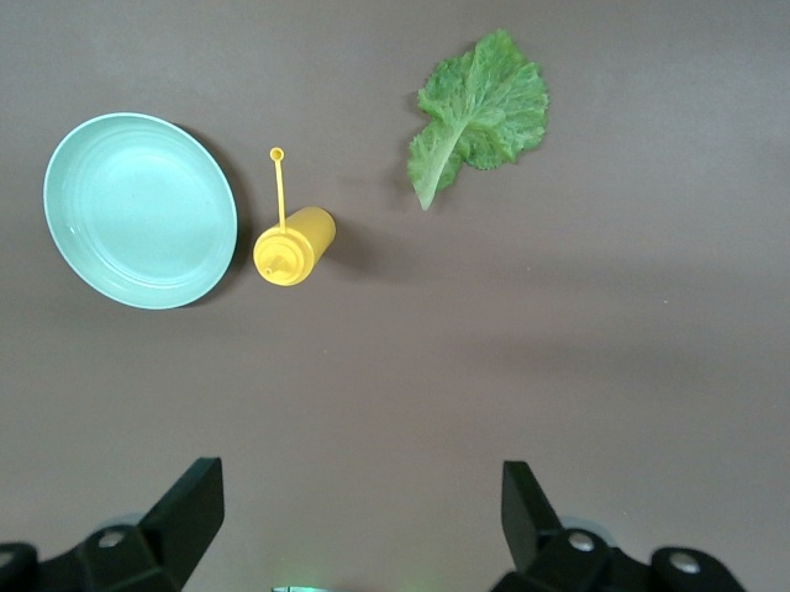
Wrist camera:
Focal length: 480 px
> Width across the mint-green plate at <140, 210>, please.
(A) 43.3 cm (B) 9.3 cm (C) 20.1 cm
(C)
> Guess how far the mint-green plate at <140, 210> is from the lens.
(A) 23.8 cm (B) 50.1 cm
(B)
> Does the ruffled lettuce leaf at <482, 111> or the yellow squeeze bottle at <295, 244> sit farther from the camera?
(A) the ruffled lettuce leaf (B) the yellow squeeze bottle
(A)
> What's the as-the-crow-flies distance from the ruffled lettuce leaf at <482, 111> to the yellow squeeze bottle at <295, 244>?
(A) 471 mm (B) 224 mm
(B)
